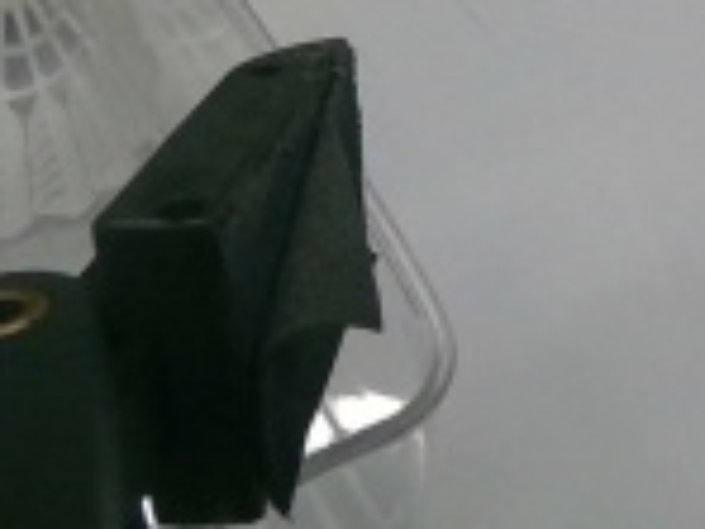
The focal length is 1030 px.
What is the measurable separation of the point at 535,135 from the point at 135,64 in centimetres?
8.6

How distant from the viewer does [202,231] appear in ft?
0.25

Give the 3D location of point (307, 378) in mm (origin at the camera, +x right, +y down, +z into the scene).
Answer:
(-3, 10, 92)

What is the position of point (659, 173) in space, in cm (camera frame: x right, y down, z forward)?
(7.0, -2.0, 22.7)

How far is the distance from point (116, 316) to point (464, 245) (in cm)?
14.2

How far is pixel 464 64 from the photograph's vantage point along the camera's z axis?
9.71 inches

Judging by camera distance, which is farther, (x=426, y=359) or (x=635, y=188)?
(x=635, y=188)

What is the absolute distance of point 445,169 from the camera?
0.749 ft

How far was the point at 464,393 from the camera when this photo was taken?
0.20 metres

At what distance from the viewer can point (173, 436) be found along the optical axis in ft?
0.28

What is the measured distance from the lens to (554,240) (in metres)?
0.22

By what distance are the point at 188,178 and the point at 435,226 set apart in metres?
0.14

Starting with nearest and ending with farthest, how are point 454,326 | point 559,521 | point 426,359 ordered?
point 426,359, point 559,521, point 454,326

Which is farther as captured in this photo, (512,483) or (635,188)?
(635,188)

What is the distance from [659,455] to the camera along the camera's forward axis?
0.620ft

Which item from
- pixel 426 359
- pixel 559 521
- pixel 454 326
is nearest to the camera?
pixel 426 359

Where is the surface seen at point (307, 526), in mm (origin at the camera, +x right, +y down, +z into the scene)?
(-7, 44, 185)

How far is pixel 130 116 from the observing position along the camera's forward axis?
0.733 feet

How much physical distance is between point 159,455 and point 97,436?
0.02 metres

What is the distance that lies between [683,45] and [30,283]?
20.6 cm

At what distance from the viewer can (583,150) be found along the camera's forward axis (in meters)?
0.23
